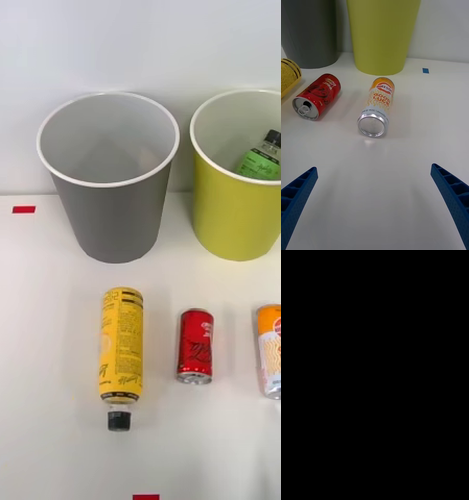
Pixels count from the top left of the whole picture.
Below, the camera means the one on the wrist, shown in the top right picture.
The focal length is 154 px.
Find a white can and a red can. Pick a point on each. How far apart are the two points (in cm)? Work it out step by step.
White can: pixel (376, 111), depth ≈ 24.4 cm
Red can: pixel (316, 97), depth ≈ 27.8 cm
Gap across the image ≈ 11.1 cm
Depth gap = 27.8 − 24.4 = 3.4 cm
Total distance = √(gap across the image² + depth gap²) = √(11.1² + 3.4²) = 11.6 cm
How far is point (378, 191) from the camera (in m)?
0.204
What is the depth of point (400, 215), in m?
0.184
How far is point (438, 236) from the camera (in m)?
0.170
